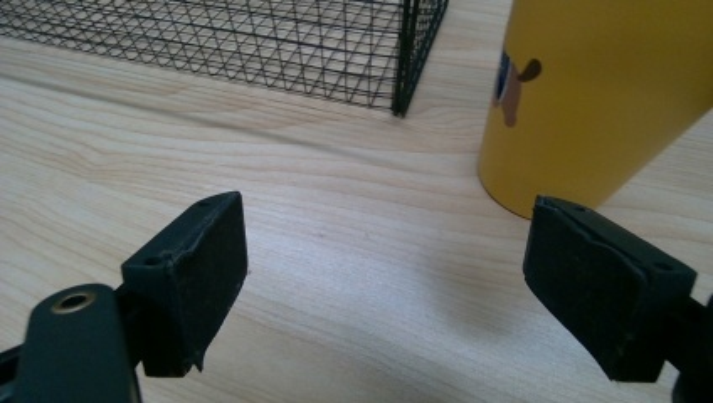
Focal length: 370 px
Give me the direct distance from the point at (268, 180) to the point at (369, 197). Measure in centimeters.

Approx. 5.2 centimetres

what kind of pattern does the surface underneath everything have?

it has a pale wood grain with wavy streaks.

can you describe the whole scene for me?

two dark gripper fingers reach in from the lower left and lower right over a light wooden surface. a yellow tapered cup with a partly visible printed design stands at the upper right, and something made of black wire mesh is at the upper left. the space between the fingers is empty.

Check: the point at (268, 180) nearer than 10 centimetres to camera? Return a boolean.

False

Are the camera and the point at (639, 267) less than 4 centimetres apart? Return a boolean.

False

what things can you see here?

yellow cup, black wire mesh item, dark gripper fingers, wooden surface

Please compare the point at (369, 197) and the yellow cup at (597, 101) and say which is nearer to the camera.

The yellow cup at (597, 101)

